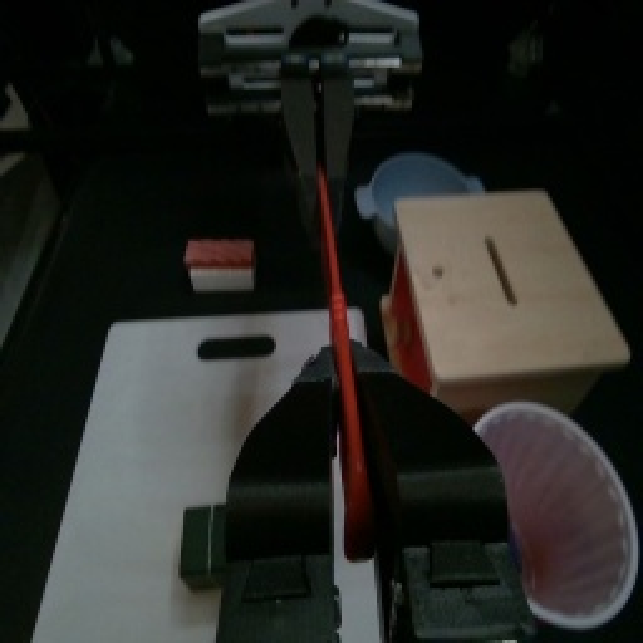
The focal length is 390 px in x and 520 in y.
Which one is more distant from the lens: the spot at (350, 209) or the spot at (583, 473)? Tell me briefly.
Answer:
The spot at (350, 209) is further away.
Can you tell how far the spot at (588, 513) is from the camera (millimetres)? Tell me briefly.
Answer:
Roughly 258 mm from the viewpoint.
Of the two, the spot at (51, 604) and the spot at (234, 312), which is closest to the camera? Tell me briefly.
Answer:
That's the spot at (51, 604).
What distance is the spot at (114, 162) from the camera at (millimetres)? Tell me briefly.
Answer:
Roughly 560 mm.
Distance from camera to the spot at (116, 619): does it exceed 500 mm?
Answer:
no
